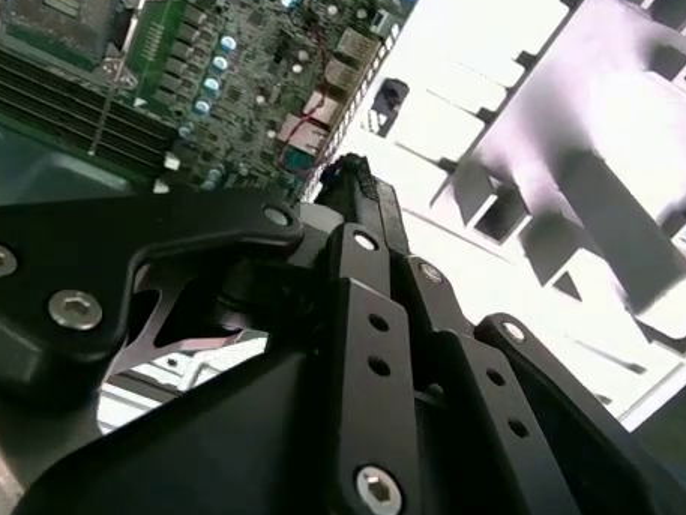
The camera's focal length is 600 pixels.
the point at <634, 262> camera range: 298 millimetres
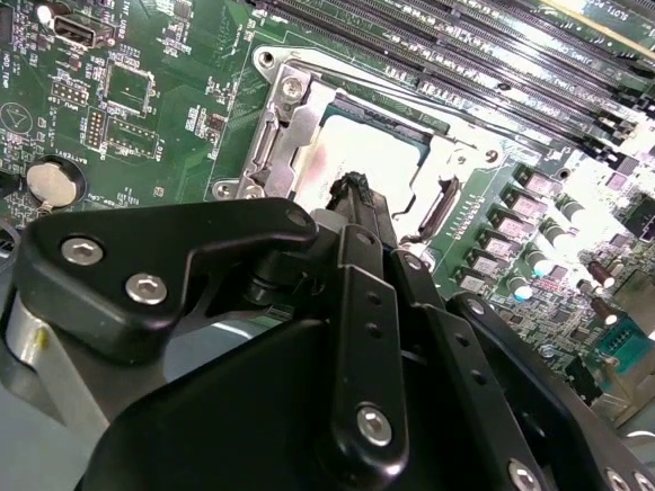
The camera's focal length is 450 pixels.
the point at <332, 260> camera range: 114 millimetres
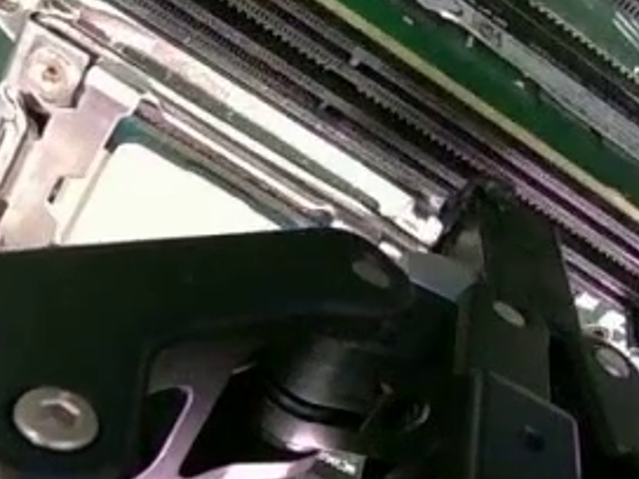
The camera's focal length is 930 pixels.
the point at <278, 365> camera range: 109 millimetres
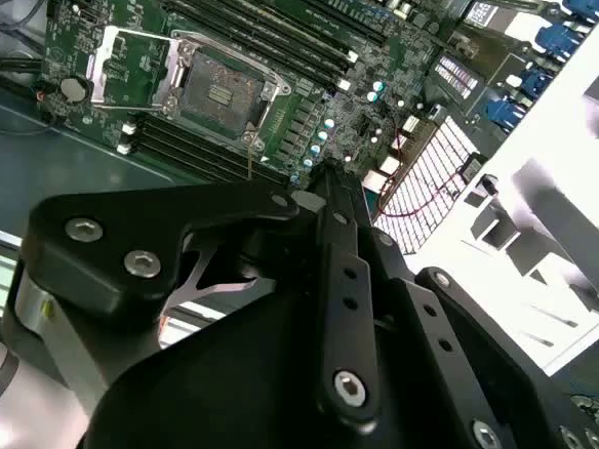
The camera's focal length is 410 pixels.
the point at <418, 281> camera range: 121 millimetres
